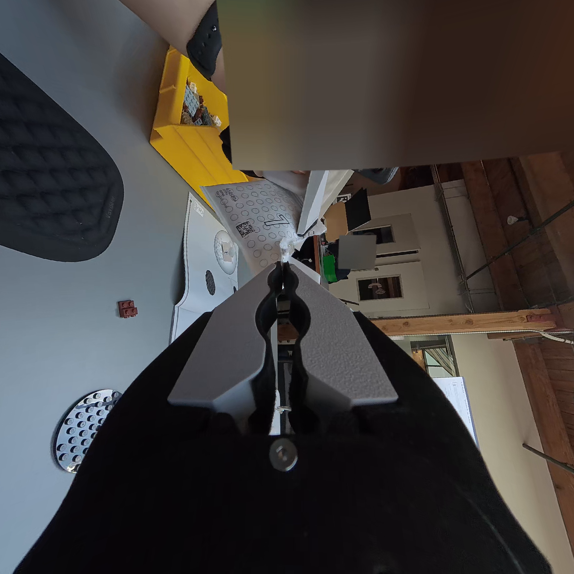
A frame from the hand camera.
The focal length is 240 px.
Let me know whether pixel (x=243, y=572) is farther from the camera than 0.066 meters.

nope

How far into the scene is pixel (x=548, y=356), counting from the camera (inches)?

125.6

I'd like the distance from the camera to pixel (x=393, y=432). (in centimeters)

5.8

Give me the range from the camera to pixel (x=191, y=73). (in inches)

15.8

